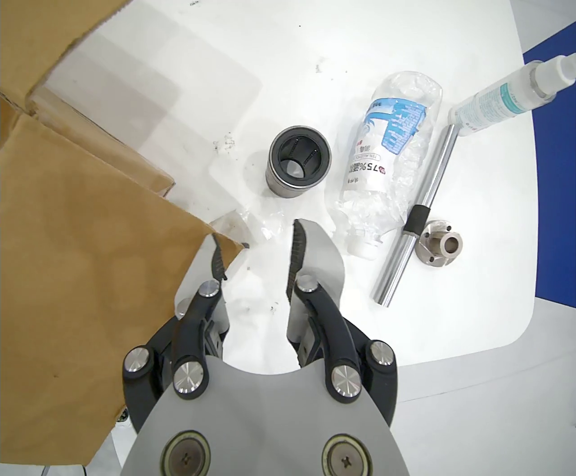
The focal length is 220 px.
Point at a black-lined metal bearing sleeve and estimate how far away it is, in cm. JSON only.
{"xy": [298, 160], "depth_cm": 23.1}
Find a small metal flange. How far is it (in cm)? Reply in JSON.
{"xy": [438, 246], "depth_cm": 24.1}
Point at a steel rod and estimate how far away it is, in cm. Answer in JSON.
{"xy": [416, 212], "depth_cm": 24.6}
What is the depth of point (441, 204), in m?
0.26
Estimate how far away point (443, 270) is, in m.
0.27
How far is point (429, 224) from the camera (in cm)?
25.8
